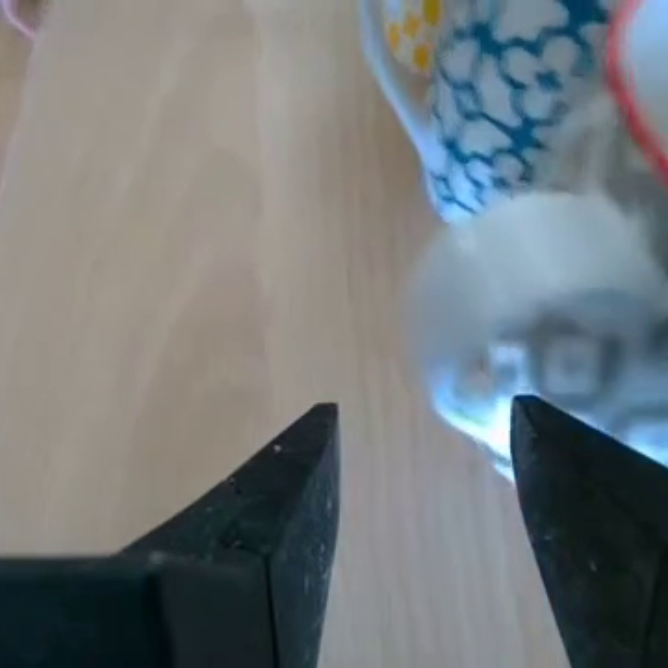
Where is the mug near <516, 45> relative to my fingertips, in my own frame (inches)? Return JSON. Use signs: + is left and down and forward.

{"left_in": -0.9, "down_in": -2.7, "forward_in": 2.1}

